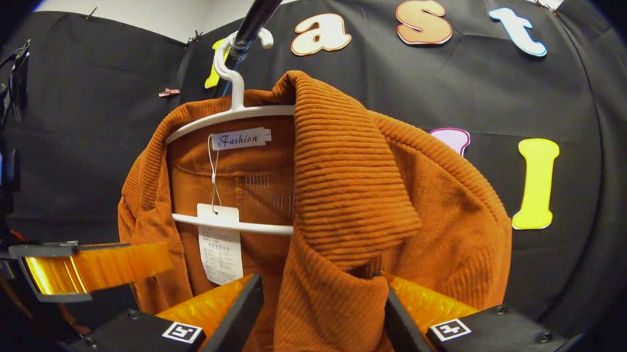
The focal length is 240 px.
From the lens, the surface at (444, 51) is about 53 centimetres away.
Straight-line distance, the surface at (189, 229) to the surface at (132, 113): 100 centimetres.
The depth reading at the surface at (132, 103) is 78 centimetres.
